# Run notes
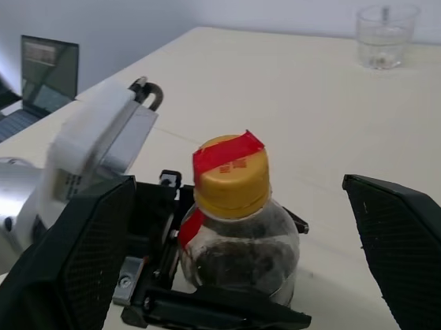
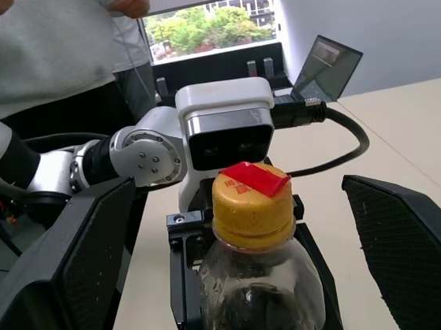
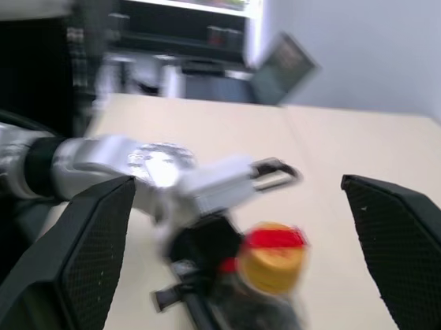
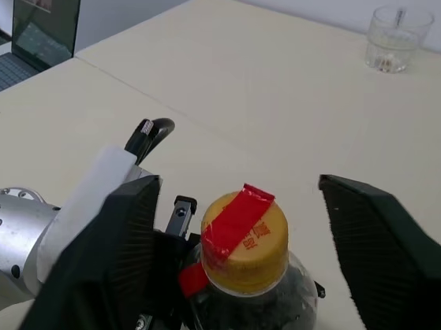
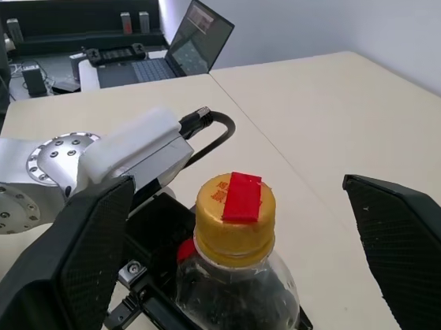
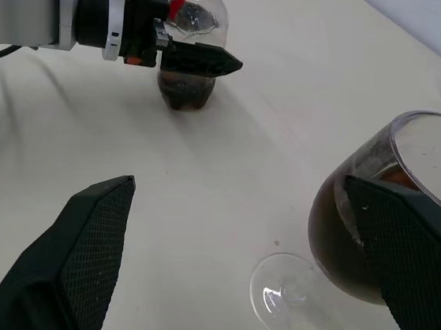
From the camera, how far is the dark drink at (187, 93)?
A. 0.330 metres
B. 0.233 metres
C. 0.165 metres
A
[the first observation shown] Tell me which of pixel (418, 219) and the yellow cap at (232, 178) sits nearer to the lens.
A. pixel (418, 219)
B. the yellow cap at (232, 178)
A
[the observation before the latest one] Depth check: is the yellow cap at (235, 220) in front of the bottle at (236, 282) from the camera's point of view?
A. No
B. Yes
B
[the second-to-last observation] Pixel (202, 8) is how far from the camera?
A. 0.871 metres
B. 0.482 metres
A
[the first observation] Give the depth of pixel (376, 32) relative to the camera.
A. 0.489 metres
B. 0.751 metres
A
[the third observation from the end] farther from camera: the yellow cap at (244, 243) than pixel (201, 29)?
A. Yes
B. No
B
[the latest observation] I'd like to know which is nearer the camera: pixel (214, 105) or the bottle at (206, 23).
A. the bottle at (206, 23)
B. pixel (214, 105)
A
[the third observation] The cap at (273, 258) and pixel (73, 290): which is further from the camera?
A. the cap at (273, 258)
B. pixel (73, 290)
A
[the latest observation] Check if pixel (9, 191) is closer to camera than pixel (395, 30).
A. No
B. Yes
B
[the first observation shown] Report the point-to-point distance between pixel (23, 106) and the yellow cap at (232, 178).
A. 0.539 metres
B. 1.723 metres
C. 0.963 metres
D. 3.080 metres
C
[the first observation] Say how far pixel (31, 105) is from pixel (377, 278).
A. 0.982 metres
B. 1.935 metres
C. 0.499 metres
A
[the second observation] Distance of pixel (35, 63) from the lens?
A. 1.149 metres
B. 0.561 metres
B
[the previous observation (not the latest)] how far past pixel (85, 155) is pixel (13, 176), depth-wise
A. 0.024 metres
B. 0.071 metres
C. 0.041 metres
B
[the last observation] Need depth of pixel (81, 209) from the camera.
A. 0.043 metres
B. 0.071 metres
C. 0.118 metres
B
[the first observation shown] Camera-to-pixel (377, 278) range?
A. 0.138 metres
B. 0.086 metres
B
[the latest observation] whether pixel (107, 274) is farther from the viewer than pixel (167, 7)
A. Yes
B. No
B
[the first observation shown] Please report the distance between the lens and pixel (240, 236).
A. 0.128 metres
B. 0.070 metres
A
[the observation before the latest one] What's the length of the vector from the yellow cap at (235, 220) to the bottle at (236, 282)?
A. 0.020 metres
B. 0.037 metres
B
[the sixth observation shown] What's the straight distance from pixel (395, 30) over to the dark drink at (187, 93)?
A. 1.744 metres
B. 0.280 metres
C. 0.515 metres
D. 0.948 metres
C
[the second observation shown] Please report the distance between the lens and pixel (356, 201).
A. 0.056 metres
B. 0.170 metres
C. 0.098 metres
C
